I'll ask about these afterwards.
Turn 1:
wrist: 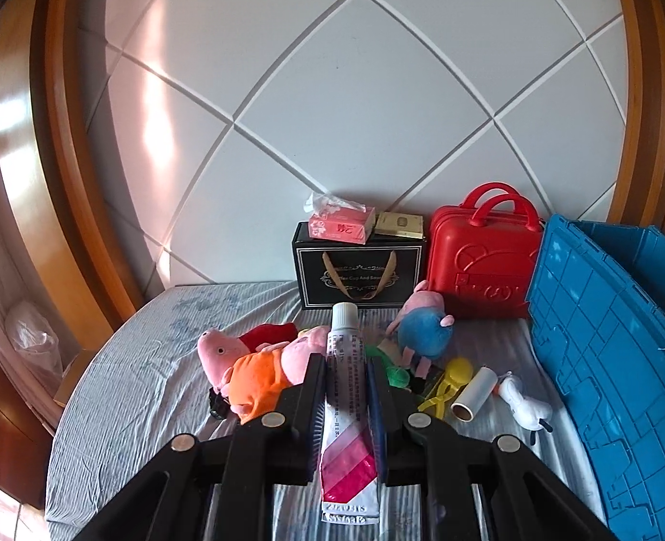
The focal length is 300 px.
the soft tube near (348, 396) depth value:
10.7 centimeters
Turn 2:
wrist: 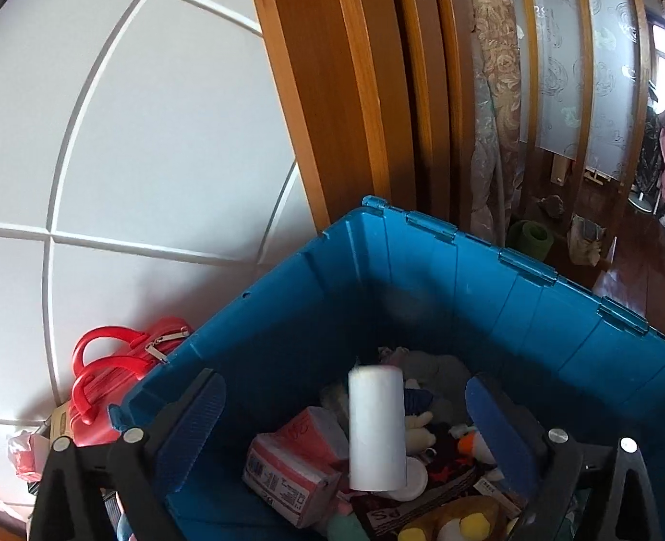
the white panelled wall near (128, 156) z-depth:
35.0 centimeters
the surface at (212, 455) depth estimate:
30.0 centimeters
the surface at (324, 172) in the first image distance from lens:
65.7 centimeters
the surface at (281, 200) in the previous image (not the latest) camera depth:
69.7 centimeters
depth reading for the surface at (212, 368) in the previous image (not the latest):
44.8 centimeters
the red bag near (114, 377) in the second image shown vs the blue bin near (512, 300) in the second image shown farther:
the red bag
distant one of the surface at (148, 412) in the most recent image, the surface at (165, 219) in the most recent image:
the surface at (165, 219) in the most recent image
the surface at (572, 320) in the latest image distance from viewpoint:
22.0 centimeters
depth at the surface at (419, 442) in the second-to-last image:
6.9 centimeters
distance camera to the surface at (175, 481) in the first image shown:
5.0 centimeters
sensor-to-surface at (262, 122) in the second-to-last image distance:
59.3 centimeters
